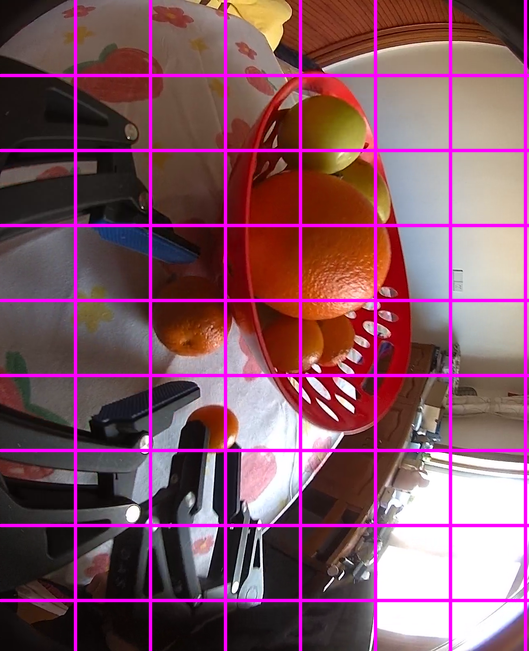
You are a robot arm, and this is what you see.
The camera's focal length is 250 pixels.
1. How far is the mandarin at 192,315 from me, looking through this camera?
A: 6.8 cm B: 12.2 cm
B: 12.2 cm
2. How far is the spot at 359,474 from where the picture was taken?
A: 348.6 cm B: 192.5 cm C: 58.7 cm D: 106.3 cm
D: 106.3 cm
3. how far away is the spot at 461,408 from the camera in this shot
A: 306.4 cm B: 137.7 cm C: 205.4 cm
B: 137.7 cm
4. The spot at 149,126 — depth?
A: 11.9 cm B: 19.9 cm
A: 11.9 cm
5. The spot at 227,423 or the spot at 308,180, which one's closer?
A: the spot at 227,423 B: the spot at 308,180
B: the spot at 308,180
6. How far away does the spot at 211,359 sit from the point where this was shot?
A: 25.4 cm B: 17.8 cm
B: 17.8 cm
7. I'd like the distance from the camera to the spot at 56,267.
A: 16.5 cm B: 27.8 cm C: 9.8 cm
C: 9.8 cm
